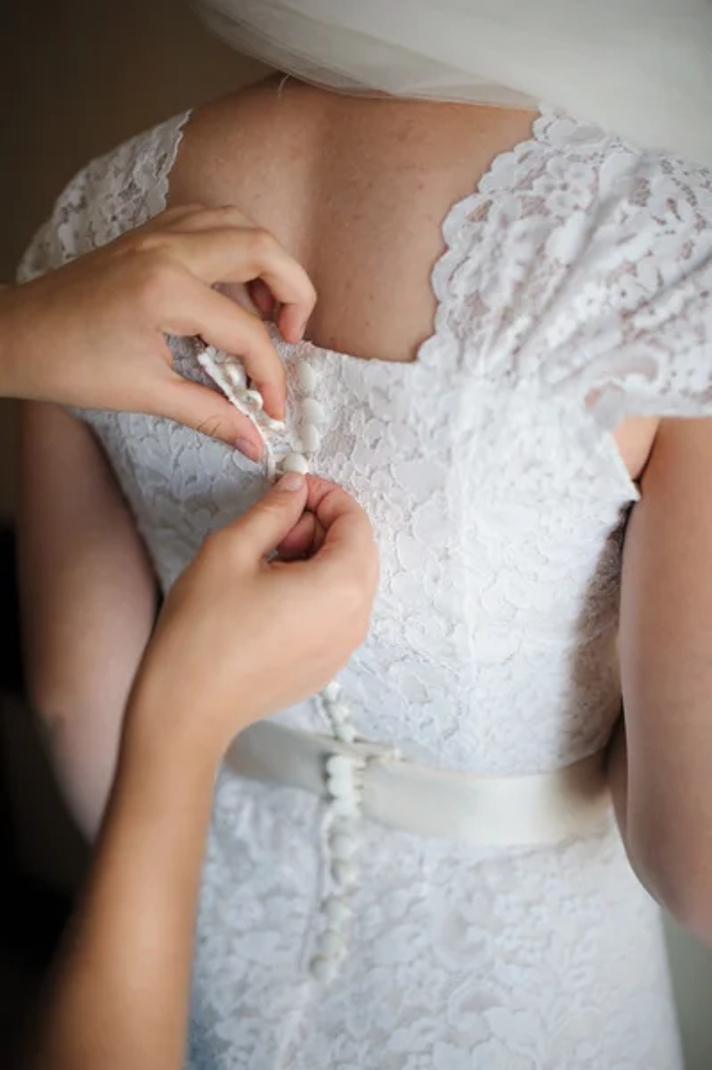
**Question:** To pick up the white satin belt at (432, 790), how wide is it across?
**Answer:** Around 4 cm, I'd say.

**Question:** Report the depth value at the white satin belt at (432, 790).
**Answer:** Close to 103 cm.

